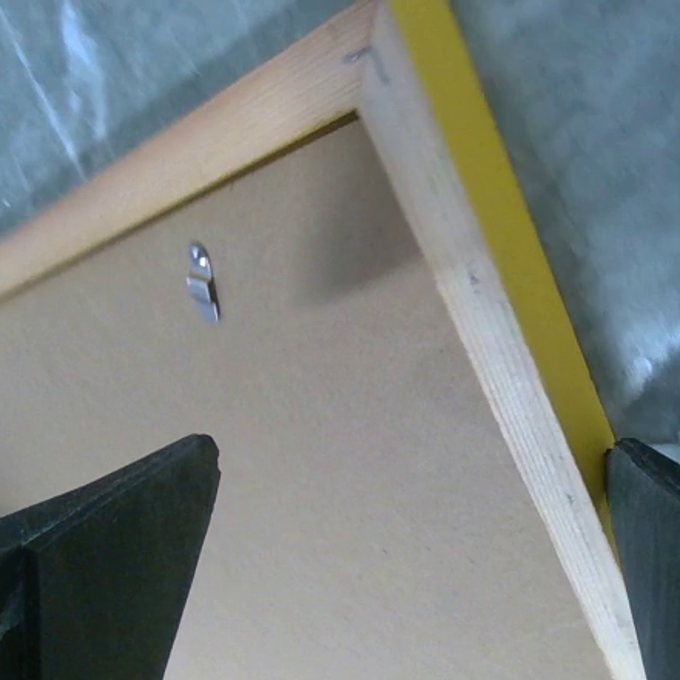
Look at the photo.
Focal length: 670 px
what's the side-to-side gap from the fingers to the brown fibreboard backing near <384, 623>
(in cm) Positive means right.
-1.3

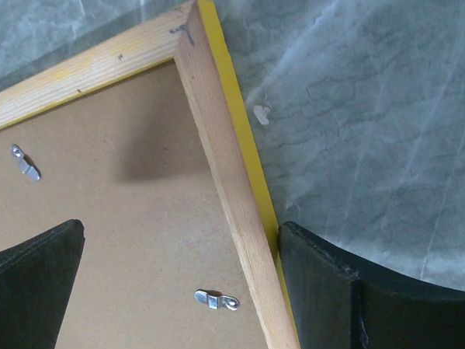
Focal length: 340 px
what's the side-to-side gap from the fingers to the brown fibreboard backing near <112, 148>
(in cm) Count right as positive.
-3.5

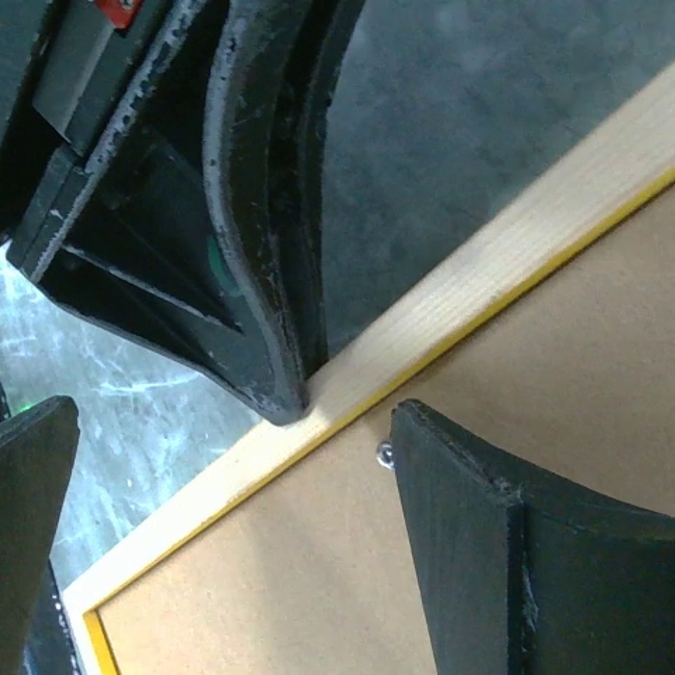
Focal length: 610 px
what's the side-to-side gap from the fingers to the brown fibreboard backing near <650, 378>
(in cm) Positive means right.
+8.8

